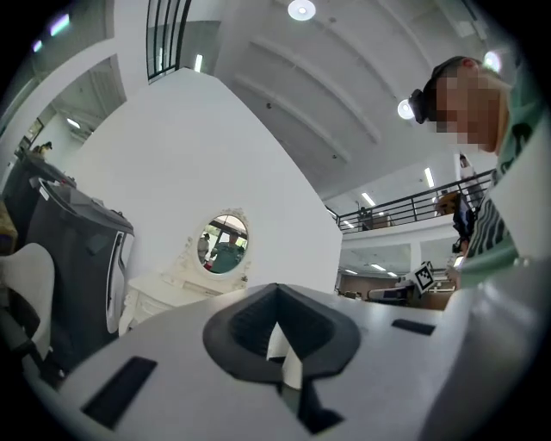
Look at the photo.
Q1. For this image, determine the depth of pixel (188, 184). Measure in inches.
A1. 44.6 in

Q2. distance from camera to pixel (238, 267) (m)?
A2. 1.166 m

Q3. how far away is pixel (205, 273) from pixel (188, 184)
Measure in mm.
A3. 868 mm

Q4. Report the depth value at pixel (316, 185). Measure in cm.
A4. 605.4 cm

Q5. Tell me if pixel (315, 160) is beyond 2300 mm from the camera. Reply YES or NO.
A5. YES

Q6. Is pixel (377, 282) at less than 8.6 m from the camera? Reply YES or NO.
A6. YES

